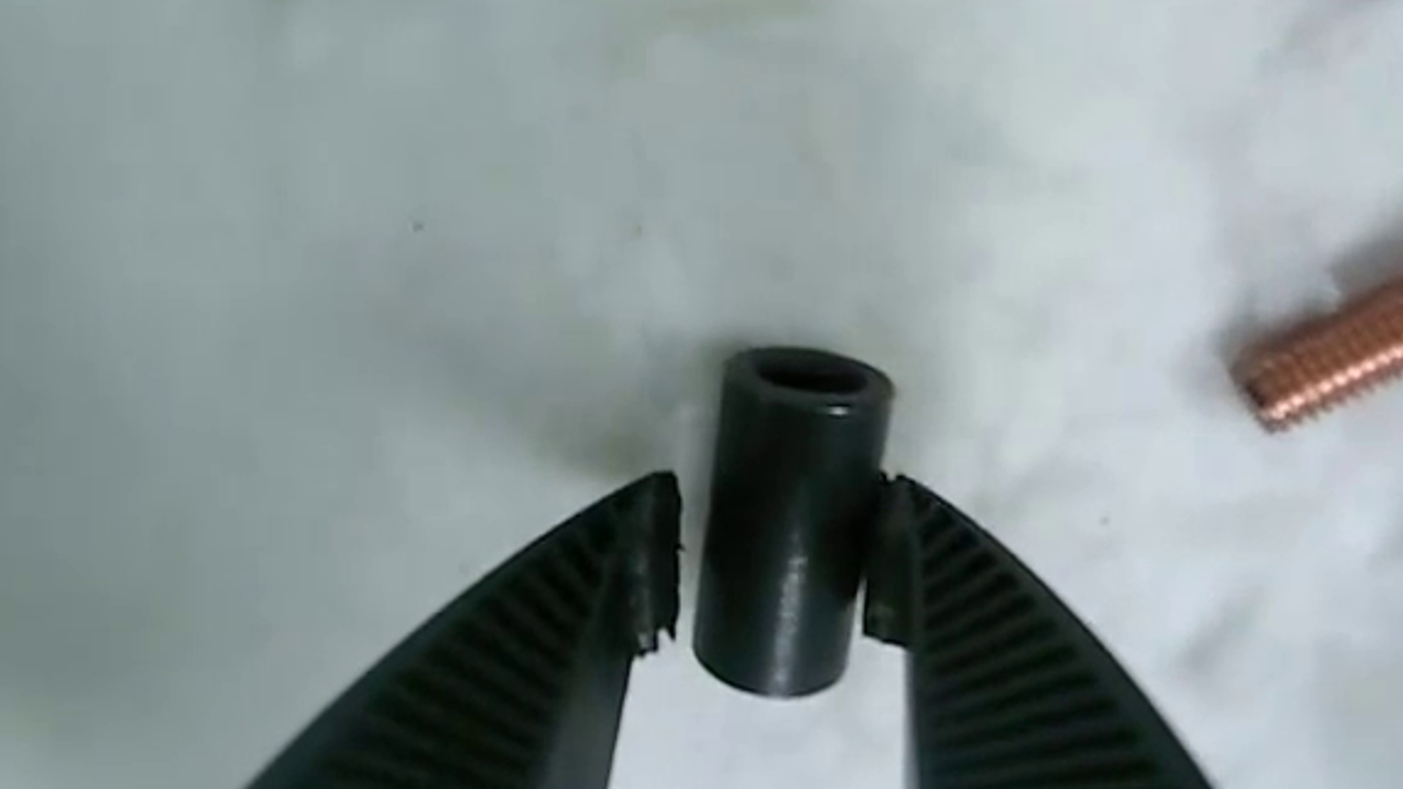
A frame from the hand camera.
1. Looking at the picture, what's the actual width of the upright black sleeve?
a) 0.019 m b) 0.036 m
a
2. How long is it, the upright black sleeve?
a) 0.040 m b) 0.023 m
a
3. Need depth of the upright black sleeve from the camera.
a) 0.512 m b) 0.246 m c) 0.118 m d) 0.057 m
c
